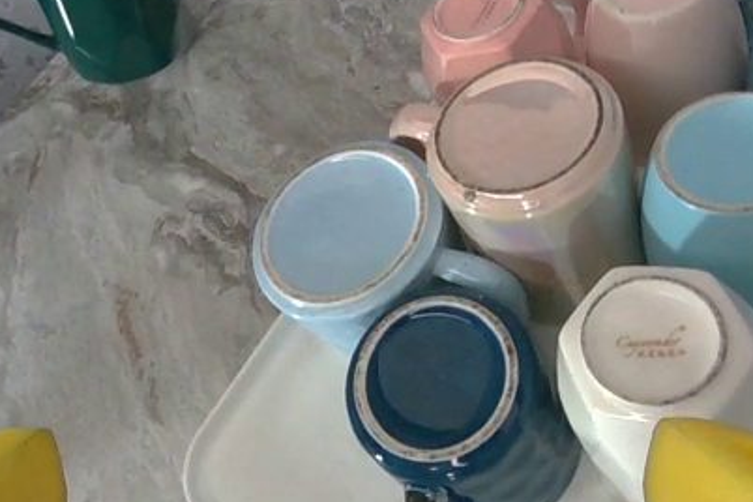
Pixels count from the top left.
### Splitting the image down the middle and listing items per half, on which half's list, right or left, does the white mug at (664,351) not appear?
left

### If the pale blue mug at (349,233) were turned to face toward the white mug at (664,351), which way would it face in the image, right or left?
right

### Treated as a south-up map, would the navy mug at (454,398) lie to the south of the pale blue mug at (349,233)?
no

